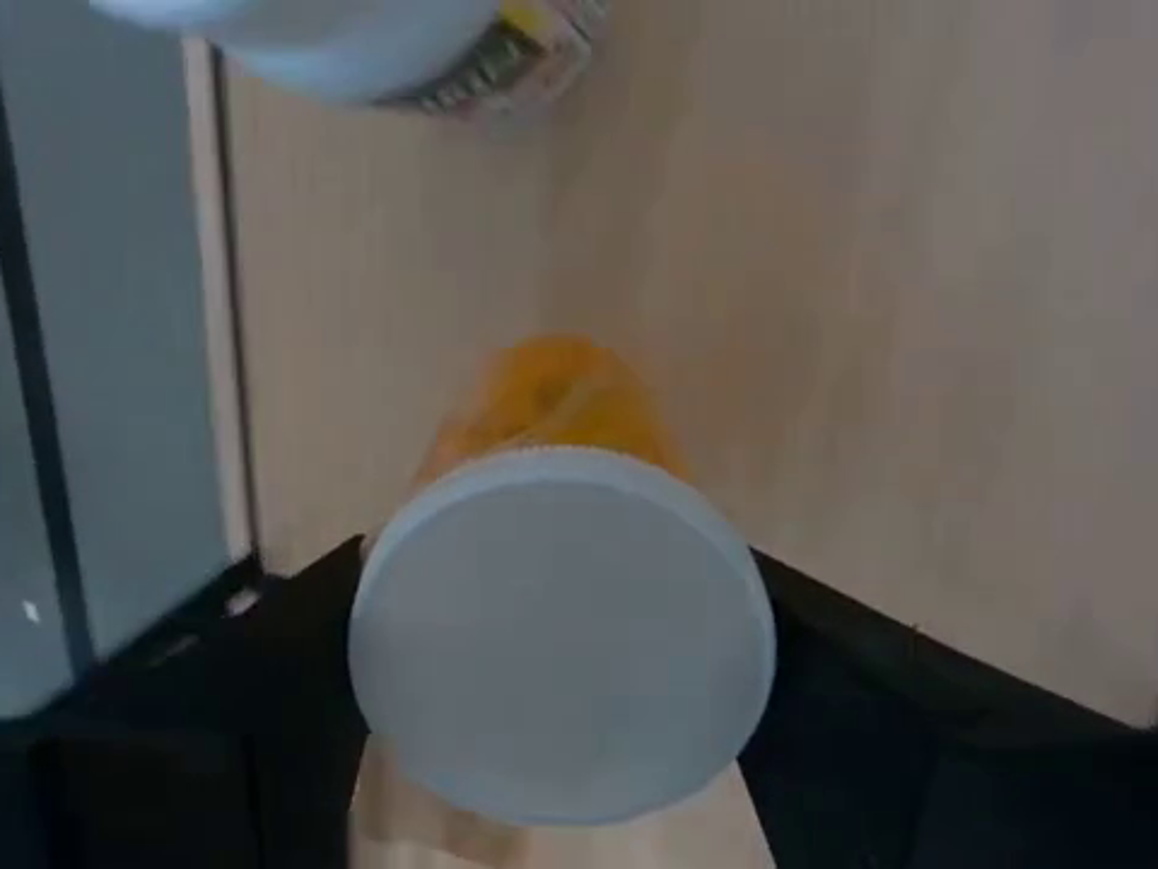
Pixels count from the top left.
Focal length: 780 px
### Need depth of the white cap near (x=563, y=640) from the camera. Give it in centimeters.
7.7cm.

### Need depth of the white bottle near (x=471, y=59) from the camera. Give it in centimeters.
10.3cm.

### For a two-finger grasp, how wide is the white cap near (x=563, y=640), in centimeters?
4.2cm.

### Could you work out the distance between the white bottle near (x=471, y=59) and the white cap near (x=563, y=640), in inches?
3.0in.

